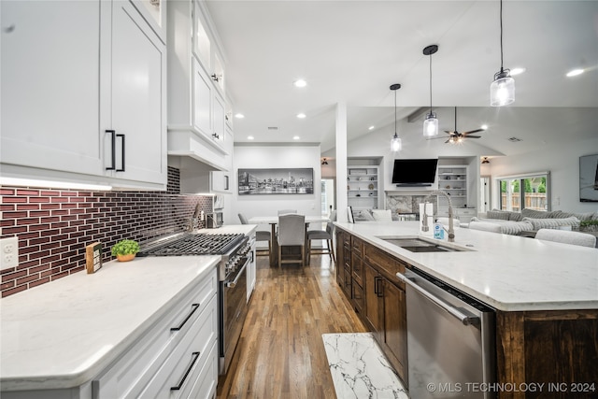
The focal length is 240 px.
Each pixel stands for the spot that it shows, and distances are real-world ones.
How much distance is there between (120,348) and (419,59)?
323cm

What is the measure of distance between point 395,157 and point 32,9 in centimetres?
764

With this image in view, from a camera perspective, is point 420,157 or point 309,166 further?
point 420,157

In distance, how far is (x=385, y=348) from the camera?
1804 millimetres

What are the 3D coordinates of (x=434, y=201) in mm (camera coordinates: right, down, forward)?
(4298, 59, 7699)

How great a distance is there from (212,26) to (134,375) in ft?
7.69

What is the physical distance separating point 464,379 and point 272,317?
1.96m

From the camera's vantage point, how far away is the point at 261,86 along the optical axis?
3.14m

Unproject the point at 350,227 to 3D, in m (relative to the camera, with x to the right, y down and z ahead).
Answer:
(0.63, 0.34, 2.93)

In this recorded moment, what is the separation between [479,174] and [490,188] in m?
1.50

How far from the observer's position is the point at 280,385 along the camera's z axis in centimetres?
163

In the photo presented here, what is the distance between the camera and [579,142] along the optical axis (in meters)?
5.88

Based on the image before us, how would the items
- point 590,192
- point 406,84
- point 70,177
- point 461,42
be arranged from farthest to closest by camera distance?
point 590,192 > point 406,84 > point 461,42 > point 70,177

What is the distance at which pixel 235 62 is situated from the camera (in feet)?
8.48

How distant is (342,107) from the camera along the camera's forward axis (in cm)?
372

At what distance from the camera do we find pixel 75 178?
2.63ft

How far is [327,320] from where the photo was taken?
2504 millimetres

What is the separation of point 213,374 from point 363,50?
115 inches

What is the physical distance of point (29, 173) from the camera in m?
0.66

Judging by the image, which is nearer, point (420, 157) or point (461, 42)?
point (461, 42)

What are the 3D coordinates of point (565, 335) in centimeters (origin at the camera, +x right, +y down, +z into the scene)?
(91, 47, 82)

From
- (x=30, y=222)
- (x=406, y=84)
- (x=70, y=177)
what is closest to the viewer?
(x=70, y=177)

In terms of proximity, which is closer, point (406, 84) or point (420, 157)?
point (406, 84)
